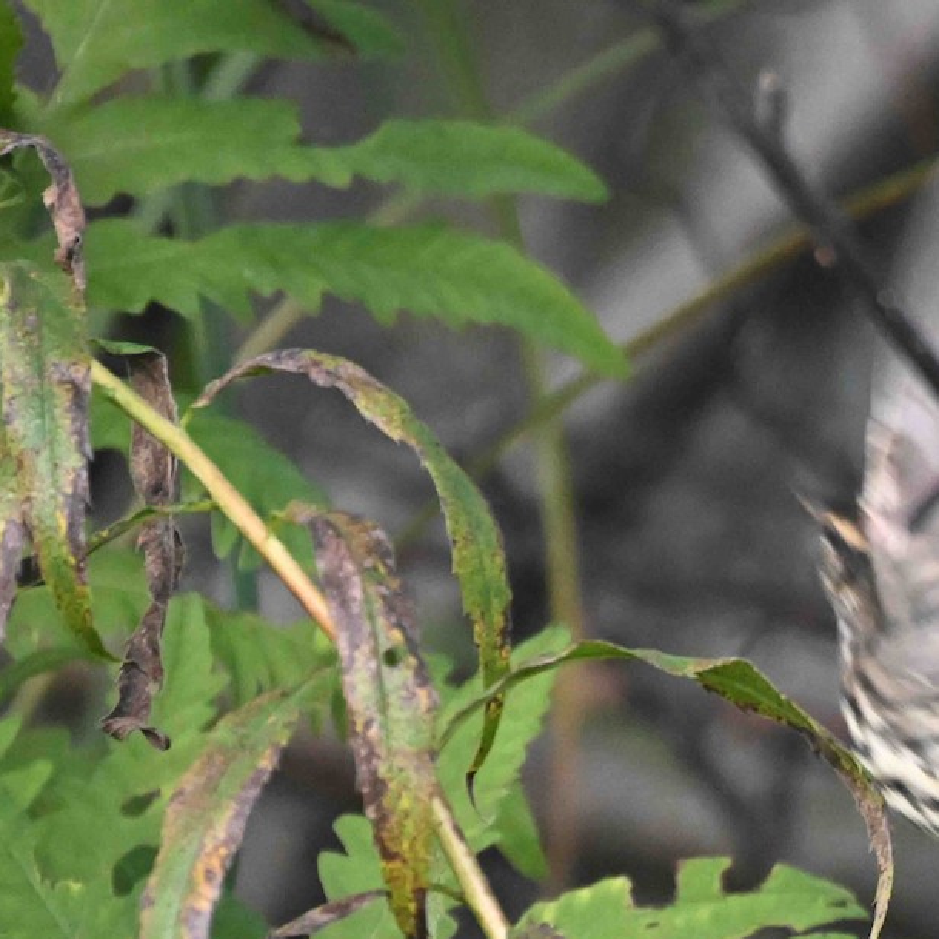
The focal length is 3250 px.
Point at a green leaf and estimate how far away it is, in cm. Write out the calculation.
Position in the image: (276, 150)
Endpoints: (43, 134), (598, 177)
Size in the image = sqrt((598 - 43)**2 + (177 - 134)**2) = 557 px
True size ~ 8.9 cm
Distance from the camera = focal length * true size / size in the image = 3250 * 8.9 / 557 = 51.9 cm
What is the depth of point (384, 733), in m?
0.36
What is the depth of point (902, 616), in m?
0.56
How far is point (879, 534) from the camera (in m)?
0.55
